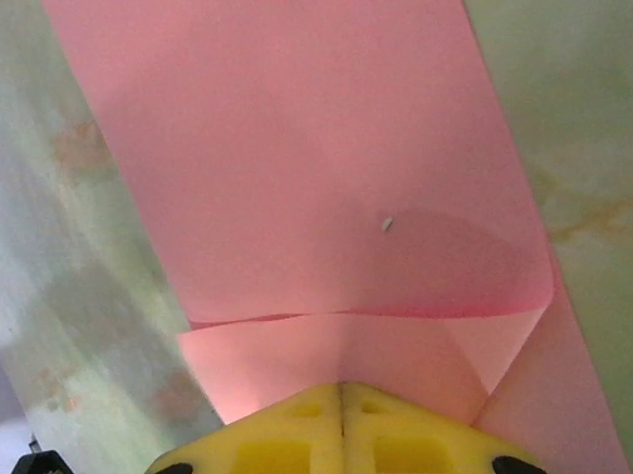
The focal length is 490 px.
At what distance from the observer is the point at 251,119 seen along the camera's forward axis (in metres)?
0.086

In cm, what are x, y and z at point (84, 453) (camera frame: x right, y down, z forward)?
(-16.4, 15.3, 35.5)

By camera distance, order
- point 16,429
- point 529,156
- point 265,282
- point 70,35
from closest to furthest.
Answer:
point 529,156
point 265,282
point 70,35
point 16,429

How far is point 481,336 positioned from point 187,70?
0.072 metres

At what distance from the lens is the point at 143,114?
0.372ft

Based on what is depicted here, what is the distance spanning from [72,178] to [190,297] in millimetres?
70

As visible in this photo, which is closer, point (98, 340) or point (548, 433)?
point (548, 433)

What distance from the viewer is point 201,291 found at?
12.5 centimetres

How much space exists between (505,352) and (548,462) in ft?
0.056

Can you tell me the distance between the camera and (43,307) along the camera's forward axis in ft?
0.911

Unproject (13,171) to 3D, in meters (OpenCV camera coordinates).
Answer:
(-0.135, -0.029, 0.219)

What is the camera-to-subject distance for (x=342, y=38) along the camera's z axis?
66mm

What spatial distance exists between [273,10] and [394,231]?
3.8cm

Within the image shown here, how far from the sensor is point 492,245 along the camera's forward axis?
0.200 ft

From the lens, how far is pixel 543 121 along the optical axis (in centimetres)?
5.1

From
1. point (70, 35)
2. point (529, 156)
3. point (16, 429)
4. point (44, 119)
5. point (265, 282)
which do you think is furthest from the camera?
point (16, 429)

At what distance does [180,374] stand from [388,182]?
0.381 ft

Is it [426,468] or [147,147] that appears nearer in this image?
[426,468]

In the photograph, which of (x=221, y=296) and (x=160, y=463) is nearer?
(x=160, y=463)

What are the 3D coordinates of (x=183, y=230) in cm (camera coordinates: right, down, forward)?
(-3.2, -0.2, 12.0)

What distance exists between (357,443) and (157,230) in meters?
0.083

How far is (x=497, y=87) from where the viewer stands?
5.3 cm

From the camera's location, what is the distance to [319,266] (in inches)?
3.43
